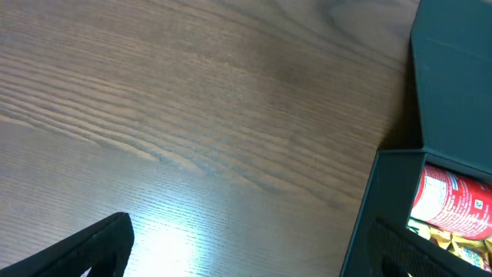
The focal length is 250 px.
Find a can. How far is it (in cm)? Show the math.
Pixel: (453, 198)
Endpoints: (447, 231), (465, 177)
Span in the image = √((465 - 447)² + (231 - 177)²) = 57 px
Actual span ≈ 6.1 cm
Distance = focal length × actual span / span in the image = 250 × 6.1 / 57 = 26.8 cm
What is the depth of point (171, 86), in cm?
31.6
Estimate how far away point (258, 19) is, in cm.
32.5
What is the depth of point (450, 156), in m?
0.244
